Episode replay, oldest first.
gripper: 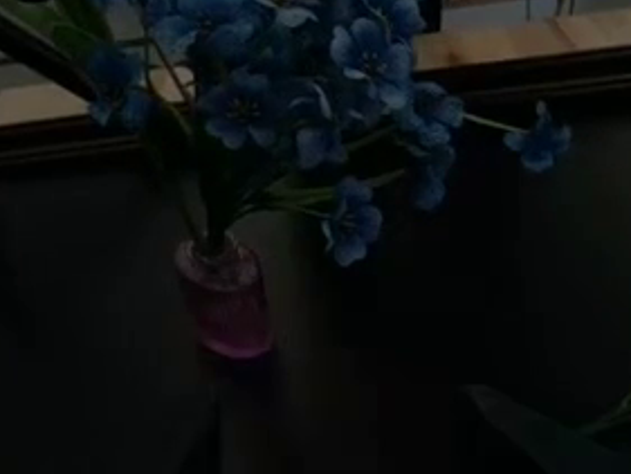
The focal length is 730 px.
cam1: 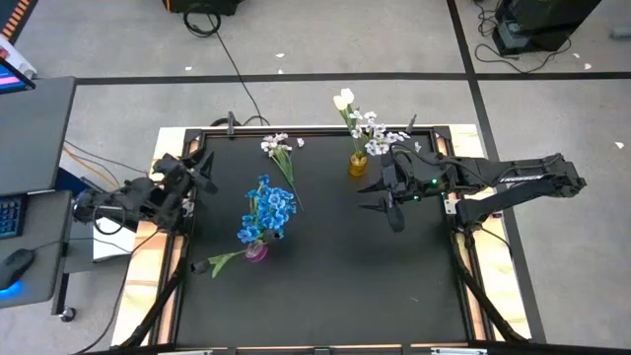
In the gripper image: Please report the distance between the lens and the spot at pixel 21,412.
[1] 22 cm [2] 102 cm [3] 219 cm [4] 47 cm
4
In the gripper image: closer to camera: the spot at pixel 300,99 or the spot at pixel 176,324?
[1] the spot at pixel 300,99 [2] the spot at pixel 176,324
1
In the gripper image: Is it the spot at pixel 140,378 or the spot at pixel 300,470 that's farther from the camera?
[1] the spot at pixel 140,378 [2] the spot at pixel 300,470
1
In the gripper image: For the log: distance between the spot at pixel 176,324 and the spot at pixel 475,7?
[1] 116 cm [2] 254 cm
2
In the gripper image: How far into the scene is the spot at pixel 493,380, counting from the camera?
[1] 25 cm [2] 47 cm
2
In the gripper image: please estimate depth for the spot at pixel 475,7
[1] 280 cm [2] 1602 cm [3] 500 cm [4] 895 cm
1
